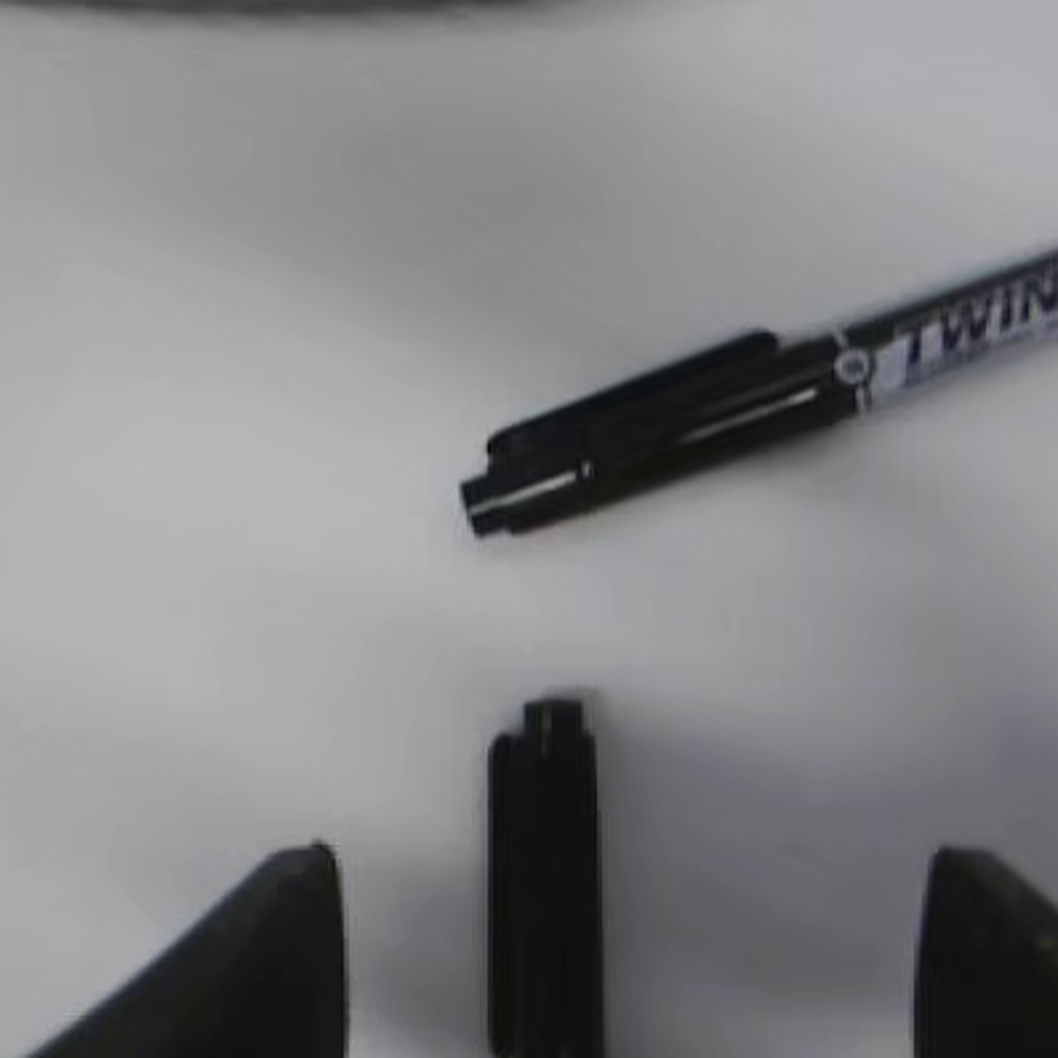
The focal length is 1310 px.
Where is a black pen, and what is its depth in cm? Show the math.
Position in the image: (547, 872)
Edges: (492, 992), (602, 989)
Size in the image = √((602 - 492)² + (992 - 989)²) = 110 px
True size ≈ 1.4 cm
Depth = focal length × true size / size in the image = 1310 × 1.4 / 110 = 16.7 cm
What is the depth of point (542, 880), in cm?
16.4
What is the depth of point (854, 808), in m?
0.169
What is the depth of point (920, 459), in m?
0.169
